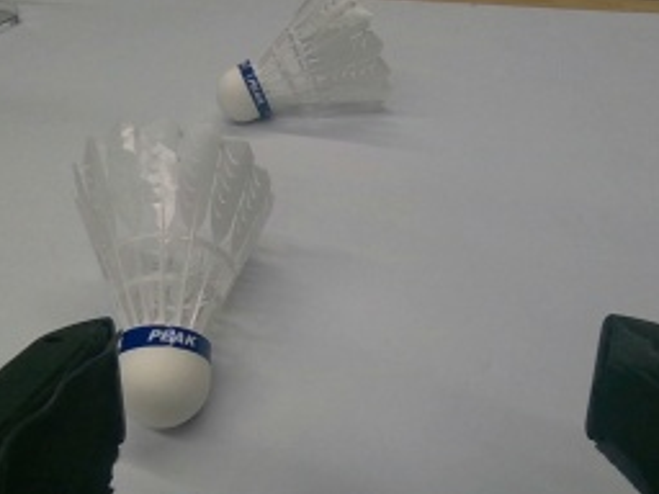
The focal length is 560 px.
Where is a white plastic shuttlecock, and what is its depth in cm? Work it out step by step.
Pixel: (323, 68)
Opposite edges: (239, 64), (379, 46)
Size in the image = √((379 − 239)² + (64 − 46)²) = 141 px
Actual size ≈ 6.6 cm
Distance = focal length × actual size / size in the image = 560 × 6.6 / 141 = 26.2 cm
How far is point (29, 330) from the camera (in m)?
0.19
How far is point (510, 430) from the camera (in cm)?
14.8
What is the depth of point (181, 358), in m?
0.14
